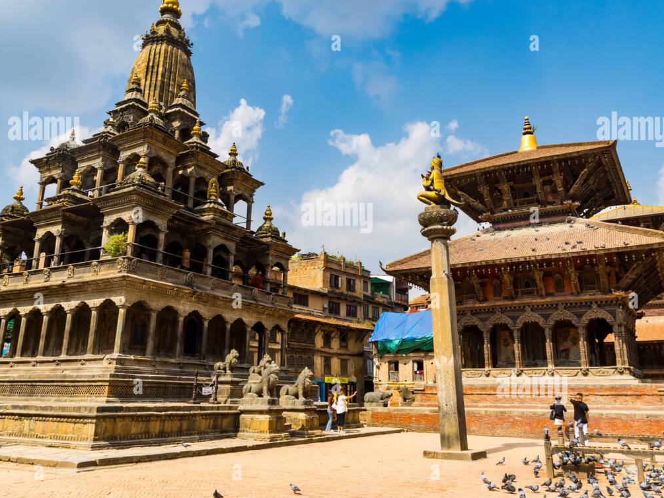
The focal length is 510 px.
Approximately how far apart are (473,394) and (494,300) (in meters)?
4.60

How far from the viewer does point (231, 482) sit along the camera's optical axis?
31.7ft

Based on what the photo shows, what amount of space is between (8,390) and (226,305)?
1182cm

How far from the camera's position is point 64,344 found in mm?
27796

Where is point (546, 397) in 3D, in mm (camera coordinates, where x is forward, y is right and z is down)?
(21943, 9244, 6412)

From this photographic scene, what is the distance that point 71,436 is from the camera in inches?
555

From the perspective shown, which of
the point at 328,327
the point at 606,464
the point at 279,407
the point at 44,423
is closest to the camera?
the point at 606,464

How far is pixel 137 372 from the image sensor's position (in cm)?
2469

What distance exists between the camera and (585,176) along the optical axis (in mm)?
25747

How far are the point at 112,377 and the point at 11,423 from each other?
24.8 feet

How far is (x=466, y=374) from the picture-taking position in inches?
953

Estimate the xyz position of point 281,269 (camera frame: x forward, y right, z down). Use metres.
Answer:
(38.80, -3.85, 1.58)

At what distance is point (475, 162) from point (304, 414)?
55.5ft

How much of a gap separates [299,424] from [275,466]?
24.8 ft

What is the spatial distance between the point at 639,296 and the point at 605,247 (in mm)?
6781

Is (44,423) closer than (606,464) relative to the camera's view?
No

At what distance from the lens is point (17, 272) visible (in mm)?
31497

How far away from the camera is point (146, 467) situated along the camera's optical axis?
1155cm

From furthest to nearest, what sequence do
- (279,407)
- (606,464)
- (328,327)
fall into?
(328,327)
(279,407)
(606,464)

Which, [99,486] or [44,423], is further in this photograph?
[44,423]

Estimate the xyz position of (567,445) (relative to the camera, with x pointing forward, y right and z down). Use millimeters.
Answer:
(11143, 5156, 4296)

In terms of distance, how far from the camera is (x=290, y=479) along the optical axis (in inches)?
400

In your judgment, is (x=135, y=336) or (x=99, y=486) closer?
(x=99, y=486)
